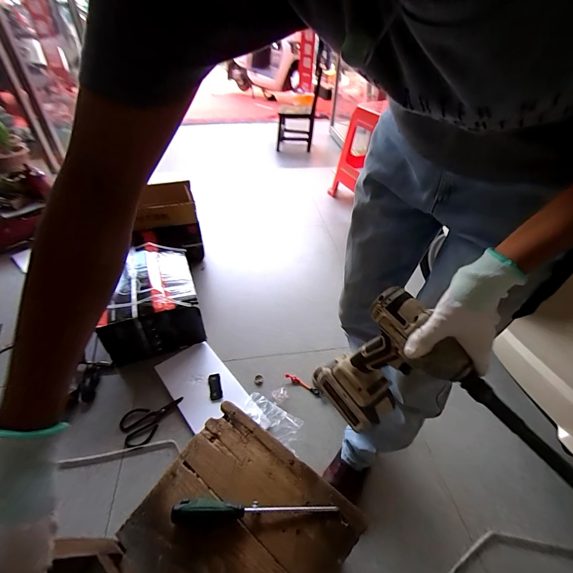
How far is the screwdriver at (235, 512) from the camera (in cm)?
48.9
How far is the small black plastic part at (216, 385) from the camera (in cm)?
94.1
